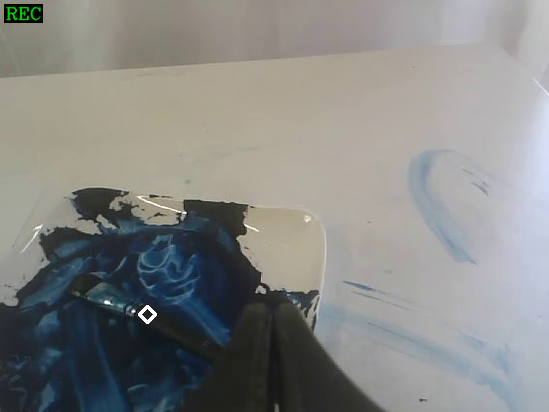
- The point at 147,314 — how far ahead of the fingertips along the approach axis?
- 0.170 meters.
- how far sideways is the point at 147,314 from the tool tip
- Left: 0.075 meters.
